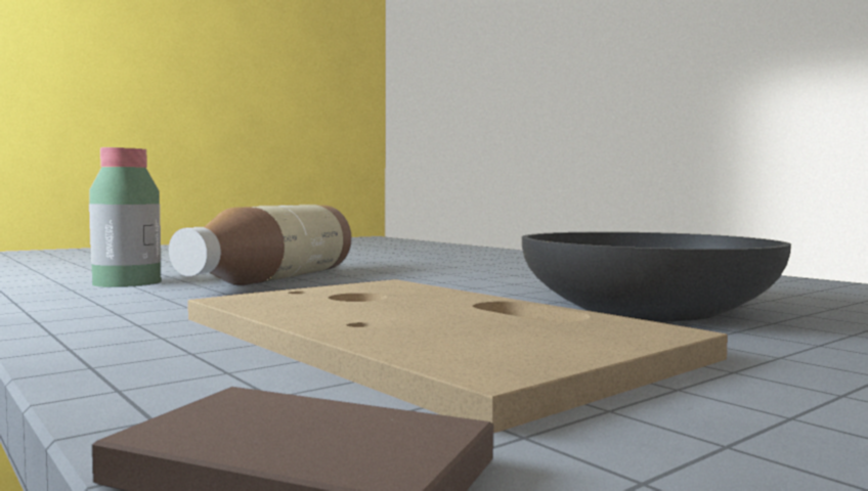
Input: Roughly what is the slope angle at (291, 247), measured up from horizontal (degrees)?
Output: About 88 deg
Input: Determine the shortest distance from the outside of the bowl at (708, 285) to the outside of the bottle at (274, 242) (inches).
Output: About 6.8 in
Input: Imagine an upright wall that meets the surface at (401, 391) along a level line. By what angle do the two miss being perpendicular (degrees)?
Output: About 90 deg
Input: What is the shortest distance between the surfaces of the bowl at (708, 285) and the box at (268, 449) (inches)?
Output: About 7.1 in
